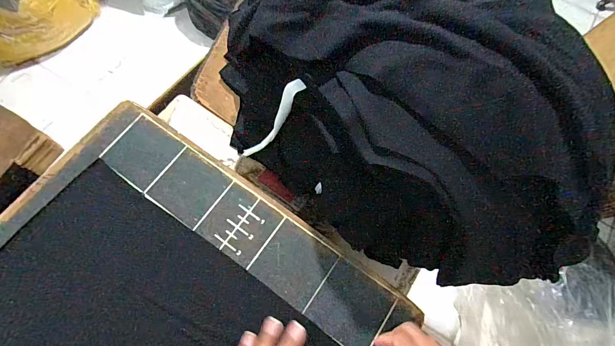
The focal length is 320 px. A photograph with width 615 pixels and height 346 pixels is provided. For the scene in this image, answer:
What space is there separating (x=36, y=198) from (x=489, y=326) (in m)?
1.500

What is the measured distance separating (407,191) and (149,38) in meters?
1.750

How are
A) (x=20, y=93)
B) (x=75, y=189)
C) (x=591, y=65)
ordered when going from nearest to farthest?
1. (x=591, y=65)
2. (x=75, y=189)
3. (x=20, y=93)

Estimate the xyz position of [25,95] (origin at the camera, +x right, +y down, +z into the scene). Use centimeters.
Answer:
(-142.5, -39.0, 159.8)

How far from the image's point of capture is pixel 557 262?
41.3 cm

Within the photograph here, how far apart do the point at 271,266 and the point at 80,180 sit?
330 millimetres

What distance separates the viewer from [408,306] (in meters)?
0.452

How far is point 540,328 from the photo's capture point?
1.072 m

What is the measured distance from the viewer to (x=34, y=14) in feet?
4.805

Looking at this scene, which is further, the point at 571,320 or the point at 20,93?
the point at 20,93

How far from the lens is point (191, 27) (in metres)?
1.729

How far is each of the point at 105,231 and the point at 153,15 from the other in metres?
1.665

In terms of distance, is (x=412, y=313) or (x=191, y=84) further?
(x=191, y=84)

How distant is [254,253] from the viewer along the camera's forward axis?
1.539 feet

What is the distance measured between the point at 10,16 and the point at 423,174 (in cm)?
192.1

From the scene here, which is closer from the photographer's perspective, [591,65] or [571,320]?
[591,65]

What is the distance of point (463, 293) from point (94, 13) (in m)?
2.317

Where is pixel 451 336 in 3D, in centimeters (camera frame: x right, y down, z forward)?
(57.8, 65.5, 126.6)

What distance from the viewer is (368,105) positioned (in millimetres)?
486

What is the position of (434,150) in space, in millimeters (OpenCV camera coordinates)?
(177, -31, 441)

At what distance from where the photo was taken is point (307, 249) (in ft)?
1.552

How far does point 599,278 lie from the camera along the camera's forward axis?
1.161m

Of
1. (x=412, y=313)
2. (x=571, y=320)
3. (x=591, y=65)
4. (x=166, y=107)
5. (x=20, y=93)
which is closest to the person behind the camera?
(x=591, y=65)
